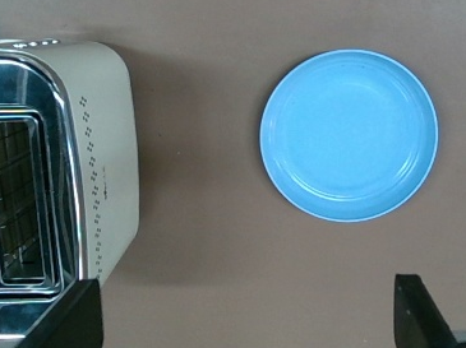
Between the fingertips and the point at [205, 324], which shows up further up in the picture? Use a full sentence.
The fingertips are further up in the picture.
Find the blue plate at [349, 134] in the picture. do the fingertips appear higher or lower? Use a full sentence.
The fingertips are lower in the picture.
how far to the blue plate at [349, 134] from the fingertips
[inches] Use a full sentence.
The distance from the fingertips to the blue plate is 16.2 inches.
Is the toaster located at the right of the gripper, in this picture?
nope
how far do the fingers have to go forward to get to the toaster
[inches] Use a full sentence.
The axial distance from the jaws to the toaster is 11.0 inches.
